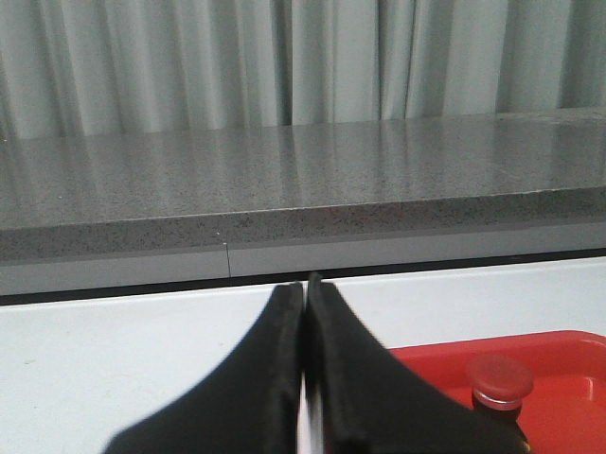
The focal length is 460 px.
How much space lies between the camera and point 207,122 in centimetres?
107.9

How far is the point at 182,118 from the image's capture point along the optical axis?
1085mm

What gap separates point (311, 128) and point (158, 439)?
1.010m

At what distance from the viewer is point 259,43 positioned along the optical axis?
1.000 metres

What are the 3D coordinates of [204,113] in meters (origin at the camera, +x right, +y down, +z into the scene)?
(-0.230, -0.214, 1.072)

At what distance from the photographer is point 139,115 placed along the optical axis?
3.495 ft

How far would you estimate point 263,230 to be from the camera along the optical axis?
1.808ft

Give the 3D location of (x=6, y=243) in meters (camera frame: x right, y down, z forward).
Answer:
(-0.339, 0.043, 0.533)

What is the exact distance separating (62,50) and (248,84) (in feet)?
1.328

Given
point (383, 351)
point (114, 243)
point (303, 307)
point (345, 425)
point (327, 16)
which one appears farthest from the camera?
point (327, 16)

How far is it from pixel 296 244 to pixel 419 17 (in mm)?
672

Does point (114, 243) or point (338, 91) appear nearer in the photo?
point (114, 243)

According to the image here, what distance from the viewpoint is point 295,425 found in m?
0.082

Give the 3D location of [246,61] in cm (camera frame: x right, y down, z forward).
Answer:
(-12.7, -32.1, 103.7)

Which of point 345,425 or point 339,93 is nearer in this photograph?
point 345,425

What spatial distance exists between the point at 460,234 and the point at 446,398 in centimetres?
54.3

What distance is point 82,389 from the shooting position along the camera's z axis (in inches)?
16.21

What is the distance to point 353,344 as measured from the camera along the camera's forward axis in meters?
0.087

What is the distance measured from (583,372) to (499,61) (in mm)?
812

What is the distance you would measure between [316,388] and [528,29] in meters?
1.146

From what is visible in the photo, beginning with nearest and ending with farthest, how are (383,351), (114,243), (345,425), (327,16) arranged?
(345,425), (383,351), (114,243), (327,16)

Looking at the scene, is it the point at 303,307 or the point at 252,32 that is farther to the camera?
the point at 252,32

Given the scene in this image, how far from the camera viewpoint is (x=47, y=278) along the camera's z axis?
56.0cm
